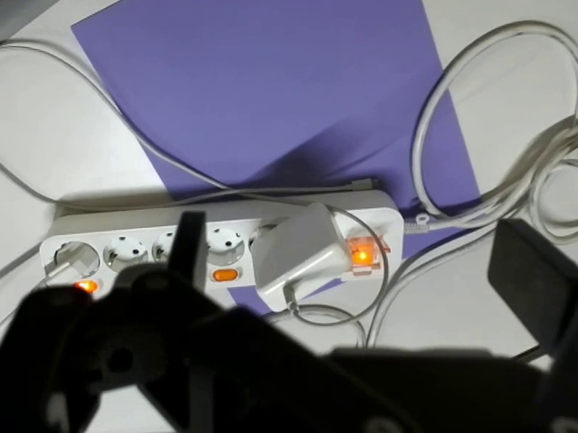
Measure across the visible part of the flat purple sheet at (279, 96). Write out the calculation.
Actual size ≈ 24.3 cm
Opposite edges: (165, 152), (429, 25)
Apparent size = √((429 - 165)² + (152 - 25)²) = 293 px
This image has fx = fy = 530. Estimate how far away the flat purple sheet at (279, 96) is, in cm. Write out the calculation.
Depth = focal length × actual size / apparent size = 530 × 24.3 / 293 = 44.0 cm
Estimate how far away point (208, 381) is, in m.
0.095
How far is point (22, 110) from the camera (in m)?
0.443
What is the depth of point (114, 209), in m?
0.486
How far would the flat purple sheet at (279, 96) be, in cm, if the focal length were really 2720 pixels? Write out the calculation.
Depth = focal length × actual size / apparent size = 2720 × 24.3 / 293 = 225.6 cm
